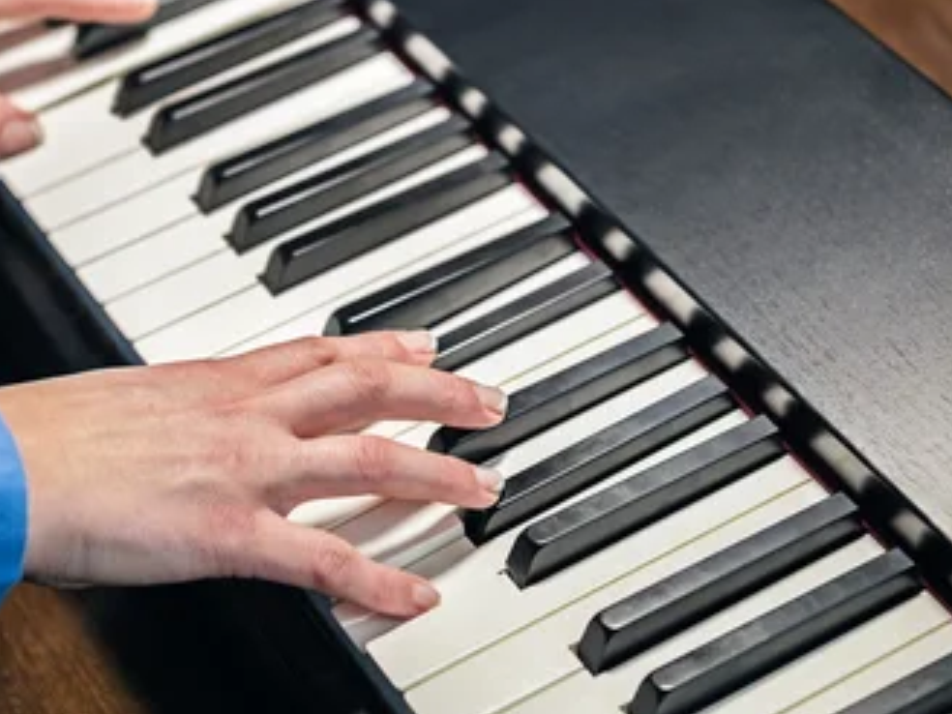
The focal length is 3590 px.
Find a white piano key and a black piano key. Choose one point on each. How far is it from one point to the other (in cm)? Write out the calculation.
White piano key: at (576, 581), depth ≈ 102.8 cm
Black piano key: at (770, 642), depth ≈ 100.5 cm
Difference in the image plane ≈ 5.5 cm
Depth difference = 102.8 − 100.5 = 2.3 cm
Straight-line distance = √(difference in the image plane² + depth difference²) = √(5.5² + 2.3²) = 6.0 cm
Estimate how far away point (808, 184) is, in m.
1.095
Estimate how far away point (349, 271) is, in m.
1.126
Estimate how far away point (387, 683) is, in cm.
100.6
